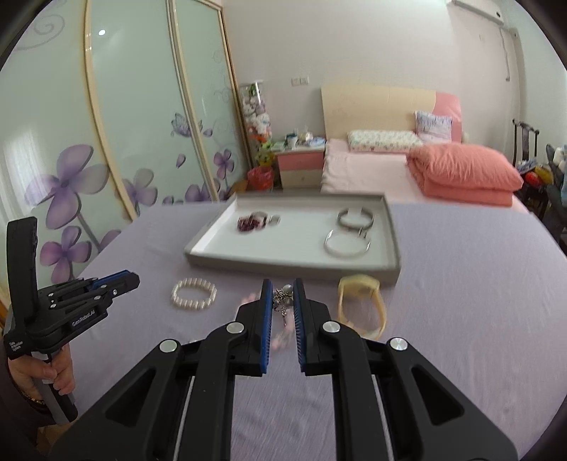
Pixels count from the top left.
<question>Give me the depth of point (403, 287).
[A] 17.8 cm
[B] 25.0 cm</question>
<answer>[B] 25.0 cm</answer>
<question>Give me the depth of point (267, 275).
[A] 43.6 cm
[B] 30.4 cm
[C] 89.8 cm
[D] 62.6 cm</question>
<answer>[B] 30.4 cm</answer>
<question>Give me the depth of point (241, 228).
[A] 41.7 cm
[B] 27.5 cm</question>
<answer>[A] 41.7 cm</answer>
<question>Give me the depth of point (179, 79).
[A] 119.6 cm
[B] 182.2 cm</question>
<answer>[A] 119.6 cm</answer>
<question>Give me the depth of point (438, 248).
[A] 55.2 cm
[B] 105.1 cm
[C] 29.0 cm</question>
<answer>[C] 29.0 cm</answer>
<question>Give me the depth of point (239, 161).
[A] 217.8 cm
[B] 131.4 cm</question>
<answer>[A] 217.8 cm</answer>
